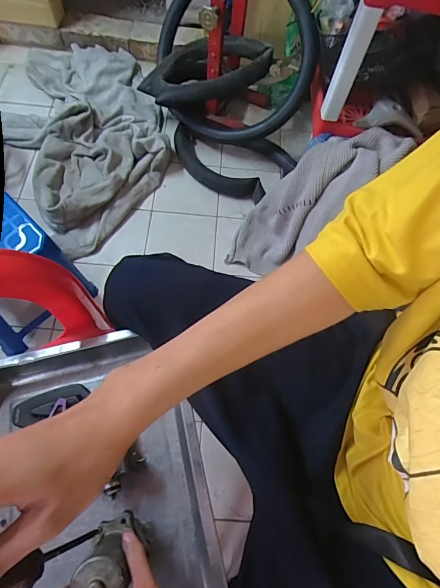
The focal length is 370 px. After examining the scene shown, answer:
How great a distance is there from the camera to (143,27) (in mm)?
1459

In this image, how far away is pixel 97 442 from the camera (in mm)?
229

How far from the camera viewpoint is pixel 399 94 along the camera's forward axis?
1.12 metres

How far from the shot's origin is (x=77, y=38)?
1437 mm

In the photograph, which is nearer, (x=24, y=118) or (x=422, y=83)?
(x=422, y=83)

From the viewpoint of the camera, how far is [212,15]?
969 millimetres

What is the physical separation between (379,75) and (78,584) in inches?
50.38

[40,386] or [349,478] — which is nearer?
[349,478]

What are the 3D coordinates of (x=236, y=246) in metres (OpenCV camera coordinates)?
(0.048, -0.141, 1.114)

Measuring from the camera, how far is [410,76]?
1.07m

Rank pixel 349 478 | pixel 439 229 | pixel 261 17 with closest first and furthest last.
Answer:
1. pixel 439 229
2. pixel 349 478
3. pixel 261 17

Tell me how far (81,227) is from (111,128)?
36.3cm

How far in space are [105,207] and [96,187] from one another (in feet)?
0.23

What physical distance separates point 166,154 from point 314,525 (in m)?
1.08

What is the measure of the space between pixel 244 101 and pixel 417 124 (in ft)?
2.01

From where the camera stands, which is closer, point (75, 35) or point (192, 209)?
point (192, 209)

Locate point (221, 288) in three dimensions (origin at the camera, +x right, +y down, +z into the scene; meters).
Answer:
(0.002, -0.007, 0.472)

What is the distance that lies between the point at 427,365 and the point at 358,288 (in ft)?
0.24

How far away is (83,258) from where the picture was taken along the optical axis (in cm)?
107.0

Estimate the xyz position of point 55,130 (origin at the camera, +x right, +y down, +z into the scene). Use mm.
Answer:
(-539, -535, 1214)

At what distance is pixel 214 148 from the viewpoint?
4.213 ft

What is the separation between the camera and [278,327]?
0.28 metres

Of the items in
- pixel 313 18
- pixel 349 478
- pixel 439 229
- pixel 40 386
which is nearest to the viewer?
pixel 439 229
